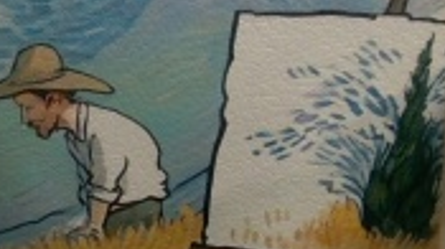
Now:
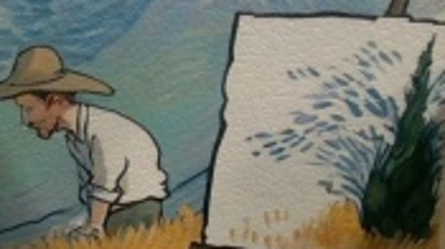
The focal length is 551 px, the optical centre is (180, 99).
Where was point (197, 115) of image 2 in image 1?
moved
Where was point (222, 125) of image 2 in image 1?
moved
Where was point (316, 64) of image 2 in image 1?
moved
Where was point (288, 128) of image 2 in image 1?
moved
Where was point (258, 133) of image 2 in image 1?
moved
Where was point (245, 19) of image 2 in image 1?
moved
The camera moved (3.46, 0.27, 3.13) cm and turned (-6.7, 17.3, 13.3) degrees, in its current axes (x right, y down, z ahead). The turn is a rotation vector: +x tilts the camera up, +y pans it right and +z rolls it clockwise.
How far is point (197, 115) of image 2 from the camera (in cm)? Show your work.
In image 1: it moved, so can't triangulate
Depth by eye ≈ 8.0 cm
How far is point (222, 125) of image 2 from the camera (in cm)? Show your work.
In image 1: it moved, so can't triangulate
Depth by eye ≈ 8.0 cm
